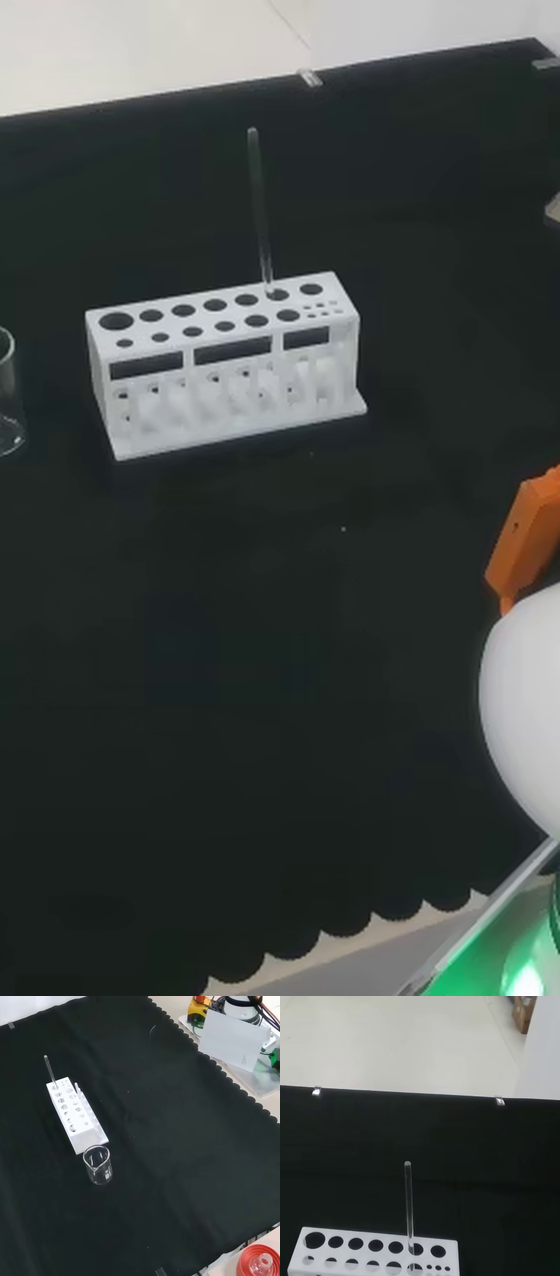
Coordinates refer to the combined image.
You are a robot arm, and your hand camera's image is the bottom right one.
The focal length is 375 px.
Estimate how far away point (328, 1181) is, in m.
0.746
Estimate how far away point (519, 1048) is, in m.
2.870
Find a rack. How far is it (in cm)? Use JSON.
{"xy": [374, 1255], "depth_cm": 51.9}
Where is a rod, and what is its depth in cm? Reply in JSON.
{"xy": [409, 1209], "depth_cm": 48.4}
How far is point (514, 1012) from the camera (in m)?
3.402
